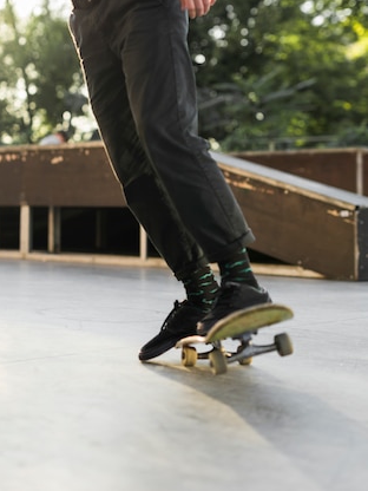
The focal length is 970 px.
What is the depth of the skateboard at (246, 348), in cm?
235.7
